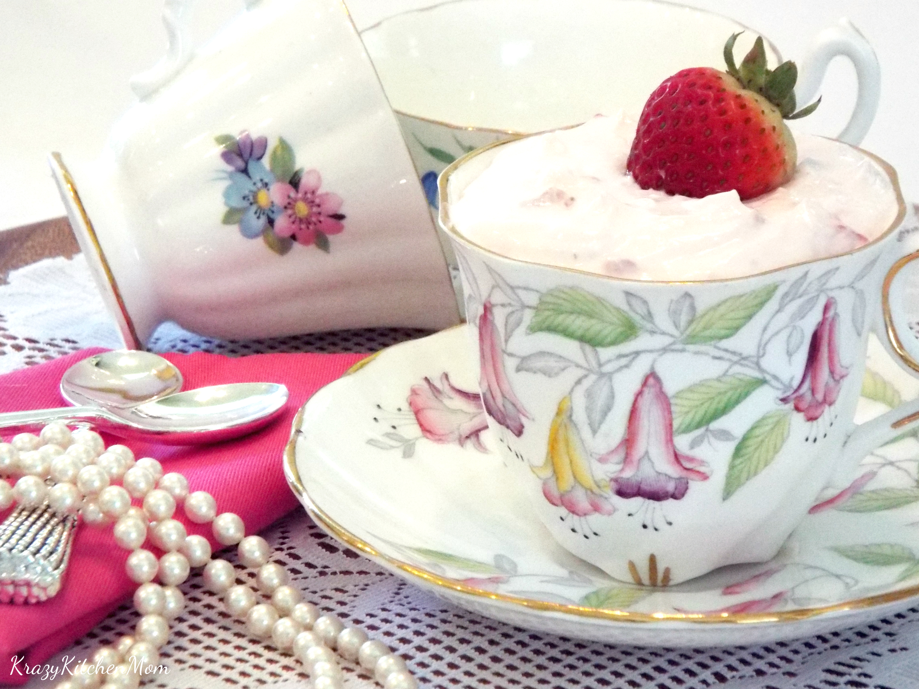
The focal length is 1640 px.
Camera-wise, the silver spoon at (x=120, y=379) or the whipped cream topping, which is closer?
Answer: The whipped cream topping.
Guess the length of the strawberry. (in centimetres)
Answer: 3.7 centimeters.
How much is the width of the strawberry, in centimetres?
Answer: 2.6 centimeters.
